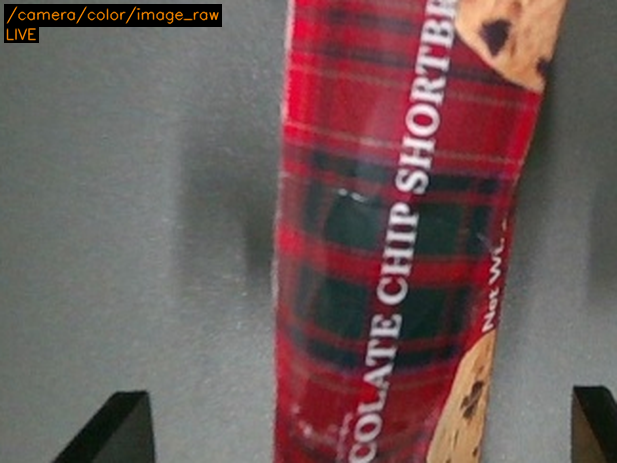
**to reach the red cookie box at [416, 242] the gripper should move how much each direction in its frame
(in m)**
right by 0.012 m, up by 0.050 m, back by 0.055 m

